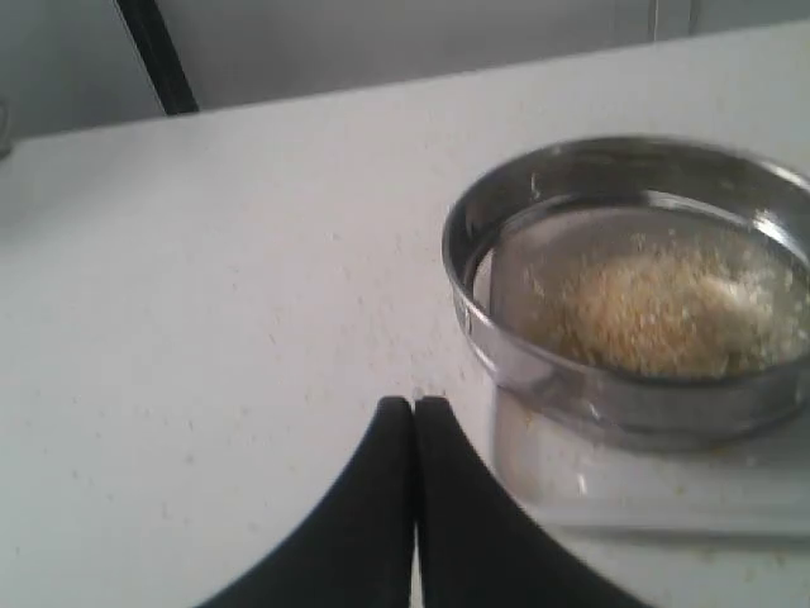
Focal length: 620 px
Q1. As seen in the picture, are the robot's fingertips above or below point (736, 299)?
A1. below

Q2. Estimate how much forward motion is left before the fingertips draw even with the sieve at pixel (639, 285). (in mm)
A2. 209

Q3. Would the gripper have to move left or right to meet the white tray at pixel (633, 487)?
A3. right

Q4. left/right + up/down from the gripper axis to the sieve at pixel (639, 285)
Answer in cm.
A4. right by 12.4; down by 5.0

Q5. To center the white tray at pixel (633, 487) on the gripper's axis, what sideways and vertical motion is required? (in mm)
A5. right by 99; down by 111

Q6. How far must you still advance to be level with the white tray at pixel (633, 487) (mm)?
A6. 124

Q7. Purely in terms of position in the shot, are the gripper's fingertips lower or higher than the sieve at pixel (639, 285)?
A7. lower

